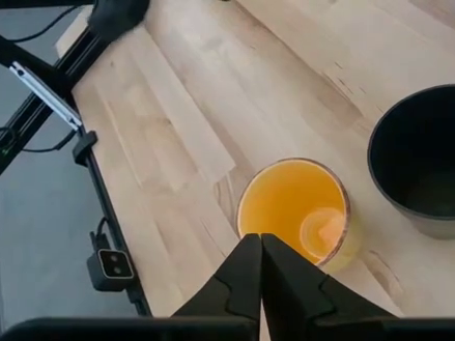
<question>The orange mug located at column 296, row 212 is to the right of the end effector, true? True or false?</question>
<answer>true</answer>
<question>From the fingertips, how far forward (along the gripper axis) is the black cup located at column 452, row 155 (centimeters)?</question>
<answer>15.8</answer>
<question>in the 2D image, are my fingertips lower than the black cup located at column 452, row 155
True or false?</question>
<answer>true</answer>
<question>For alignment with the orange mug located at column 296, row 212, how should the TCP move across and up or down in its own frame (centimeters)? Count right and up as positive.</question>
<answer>[5.1, -7.7]</answer>
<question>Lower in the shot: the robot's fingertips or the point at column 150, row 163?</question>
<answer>the robot's fingertips</answer>
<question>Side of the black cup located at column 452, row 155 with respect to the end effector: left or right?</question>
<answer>right</answer>
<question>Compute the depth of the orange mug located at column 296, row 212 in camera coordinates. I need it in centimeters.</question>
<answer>32.2</answer>
